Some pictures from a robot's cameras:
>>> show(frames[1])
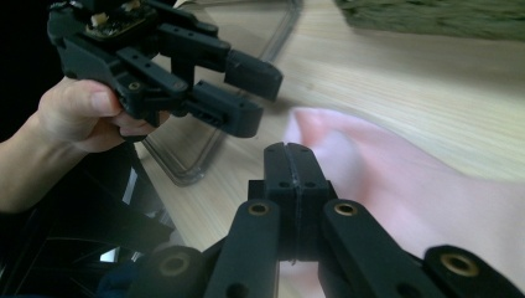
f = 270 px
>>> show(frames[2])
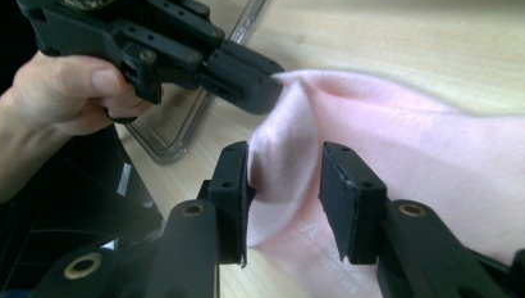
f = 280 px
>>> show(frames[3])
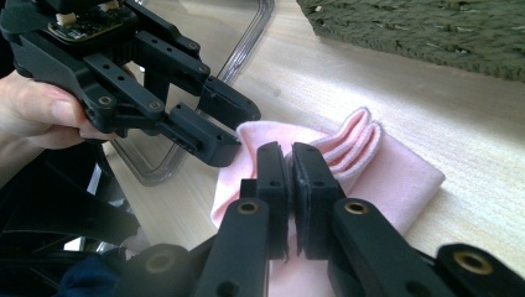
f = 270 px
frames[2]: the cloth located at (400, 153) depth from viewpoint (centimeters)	11.0
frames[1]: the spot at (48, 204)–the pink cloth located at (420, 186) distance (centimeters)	44.5
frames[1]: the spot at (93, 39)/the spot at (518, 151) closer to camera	spot at (518, 151)
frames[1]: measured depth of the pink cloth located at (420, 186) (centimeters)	12.1
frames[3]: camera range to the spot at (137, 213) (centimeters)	23.2
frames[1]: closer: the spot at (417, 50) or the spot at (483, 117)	spot at (483, 117)
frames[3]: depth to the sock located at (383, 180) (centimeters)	9.6
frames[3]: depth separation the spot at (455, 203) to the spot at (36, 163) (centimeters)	25.8
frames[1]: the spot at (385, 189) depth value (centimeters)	13.0
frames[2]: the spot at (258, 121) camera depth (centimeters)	16.9
